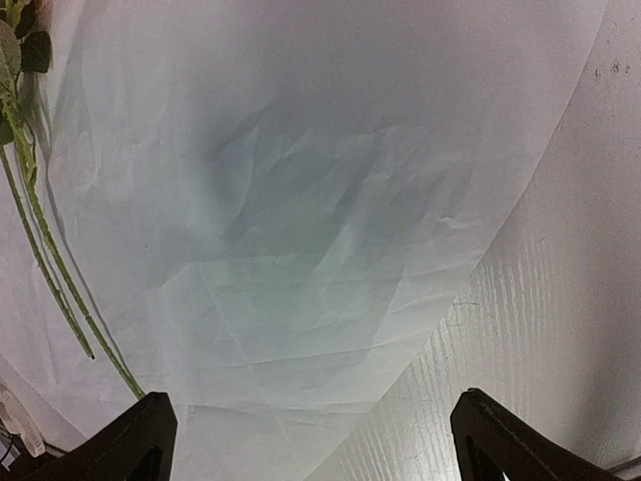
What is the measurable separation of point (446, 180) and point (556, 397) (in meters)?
0.148

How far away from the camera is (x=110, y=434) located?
0.066 m

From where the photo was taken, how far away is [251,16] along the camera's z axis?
128 millimetres

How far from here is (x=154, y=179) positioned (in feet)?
0.542

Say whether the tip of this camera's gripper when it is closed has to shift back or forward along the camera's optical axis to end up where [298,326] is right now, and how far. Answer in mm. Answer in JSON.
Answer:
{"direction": "forward", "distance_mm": 80}

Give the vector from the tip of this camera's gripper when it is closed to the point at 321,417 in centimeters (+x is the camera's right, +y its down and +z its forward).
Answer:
(0.2, 5.8, 10.1)

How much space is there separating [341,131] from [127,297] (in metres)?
0.167

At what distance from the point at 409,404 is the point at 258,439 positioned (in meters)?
0.113

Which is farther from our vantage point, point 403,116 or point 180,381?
point 180,381

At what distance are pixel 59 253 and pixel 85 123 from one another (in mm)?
102

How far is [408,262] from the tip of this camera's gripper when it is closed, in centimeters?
8.0

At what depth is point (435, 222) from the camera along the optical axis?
0.141 meters

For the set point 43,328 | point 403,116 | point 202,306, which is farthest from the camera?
point 43,328

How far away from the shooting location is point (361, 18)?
11.9 cm

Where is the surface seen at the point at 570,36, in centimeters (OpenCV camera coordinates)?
(10.8, -8.6, 9.9)

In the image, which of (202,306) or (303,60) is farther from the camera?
(202,306)

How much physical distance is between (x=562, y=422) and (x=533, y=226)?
5.49 inches

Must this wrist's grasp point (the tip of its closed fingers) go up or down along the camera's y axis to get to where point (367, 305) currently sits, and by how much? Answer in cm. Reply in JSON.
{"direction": "up", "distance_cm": 2.1}

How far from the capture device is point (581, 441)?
16.1cm

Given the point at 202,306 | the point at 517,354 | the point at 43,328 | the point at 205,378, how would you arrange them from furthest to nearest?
the point at 43,328
the point at 205,378
the point at 202,306
the point at 517,354

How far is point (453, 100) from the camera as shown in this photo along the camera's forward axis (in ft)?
0.402

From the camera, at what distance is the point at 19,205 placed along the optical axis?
0.204 metres

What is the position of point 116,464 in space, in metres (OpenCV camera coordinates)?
(-0.048, 0.054, 0.063)

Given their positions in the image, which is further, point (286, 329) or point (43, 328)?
point (43, 328)

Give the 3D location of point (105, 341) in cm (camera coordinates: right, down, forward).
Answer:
(-15.9, 7.6, 22.4)

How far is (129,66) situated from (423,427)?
26.2 cm

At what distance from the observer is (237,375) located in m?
0.198
